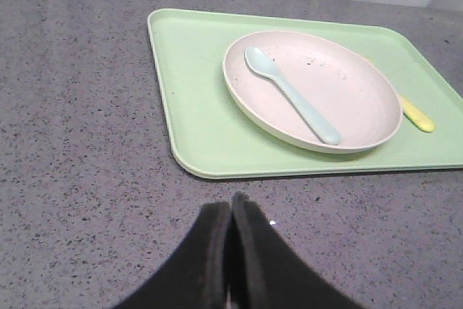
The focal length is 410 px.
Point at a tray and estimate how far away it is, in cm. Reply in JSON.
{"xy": [216, 143], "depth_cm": 38.7}
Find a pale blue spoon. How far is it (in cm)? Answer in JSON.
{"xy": [258, 60], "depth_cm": 47.8}
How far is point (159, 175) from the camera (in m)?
0.349
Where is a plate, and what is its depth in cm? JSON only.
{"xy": [337, 80], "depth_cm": 50.0}
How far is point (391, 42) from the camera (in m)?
0.614
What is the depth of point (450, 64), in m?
0.614
